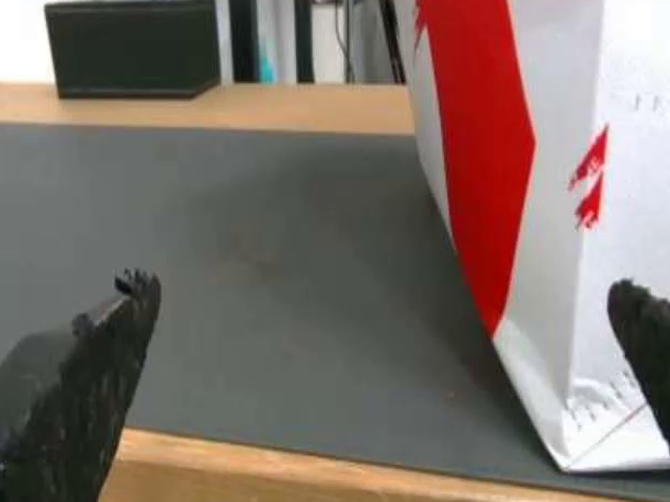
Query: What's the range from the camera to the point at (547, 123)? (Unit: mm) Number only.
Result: 178
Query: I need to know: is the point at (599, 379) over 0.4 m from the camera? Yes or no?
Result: No.
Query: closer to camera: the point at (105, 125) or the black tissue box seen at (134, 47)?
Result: point at (105, 125)
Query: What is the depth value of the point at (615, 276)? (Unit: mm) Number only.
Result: 178
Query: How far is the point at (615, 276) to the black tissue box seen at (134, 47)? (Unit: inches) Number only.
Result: 27.2
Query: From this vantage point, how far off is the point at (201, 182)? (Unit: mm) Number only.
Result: 458
